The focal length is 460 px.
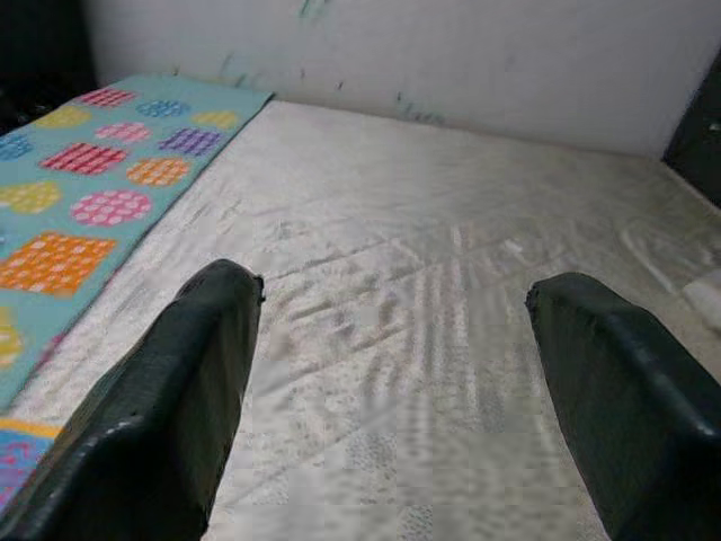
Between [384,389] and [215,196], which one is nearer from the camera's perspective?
[384,389]

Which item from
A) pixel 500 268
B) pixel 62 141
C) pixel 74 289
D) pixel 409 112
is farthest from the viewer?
pixel 409 112

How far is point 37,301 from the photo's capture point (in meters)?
0.622

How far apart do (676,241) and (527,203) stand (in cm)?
32.2

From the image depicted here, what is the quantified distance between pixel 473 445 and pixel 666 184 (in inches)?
43.77

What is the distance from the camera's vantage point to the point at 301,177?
1021mm

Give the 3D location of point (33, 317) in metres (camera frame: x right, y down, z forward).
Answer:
(-0.423, 0.067, 0.599)

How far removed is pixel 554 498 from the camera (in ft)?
1.587

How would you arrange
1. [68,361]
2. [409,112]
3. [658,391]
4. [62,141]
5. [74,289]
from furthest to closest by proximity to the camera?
[409,112] > [62,141] > [74,289] > [68,361] > [658,391]

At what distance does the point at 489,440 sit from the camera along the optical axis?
1.743ft

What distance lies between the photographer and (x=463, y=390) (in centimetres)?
58.8

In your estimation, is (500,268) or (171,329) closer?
(171,329)

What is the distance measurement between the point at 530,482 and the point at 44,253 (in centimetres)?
74.3

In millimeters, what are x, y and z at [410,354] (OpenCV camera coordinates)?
(70, 121, 628)

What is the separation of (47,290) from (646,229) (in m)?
1.155

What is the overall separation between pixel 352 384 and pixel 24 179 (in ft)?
2.490

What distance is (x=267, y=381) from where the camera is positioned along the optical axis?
0.562 metres

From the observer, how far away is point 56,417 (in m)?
0.493

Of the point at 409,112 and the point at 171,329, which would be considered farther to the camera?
the point at 409,112

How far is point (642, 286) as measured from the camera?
0.840 metres

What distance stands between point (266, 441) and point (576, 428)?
0.466 m

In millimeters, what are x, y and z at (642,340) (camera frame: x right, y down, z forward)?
(43, 11, 69)

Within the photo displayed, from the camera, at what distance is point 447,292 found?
0.749 metres
